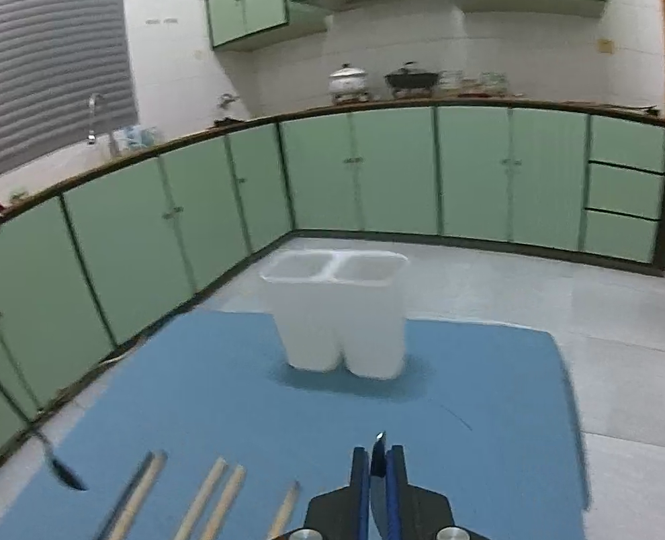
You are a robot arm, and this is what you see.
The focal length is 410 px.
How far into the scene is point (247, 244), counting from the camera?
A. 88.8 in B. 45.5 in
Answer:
A. 88.8 in
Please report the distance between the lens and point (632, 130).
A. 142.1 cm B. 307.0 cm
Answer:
A. 142.1 cm
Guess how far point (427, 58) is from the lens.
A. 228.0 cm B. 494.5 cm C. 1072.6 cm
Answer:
A. 228.0 cm
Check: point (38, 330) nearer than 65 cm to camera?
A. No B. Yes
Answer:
A. No
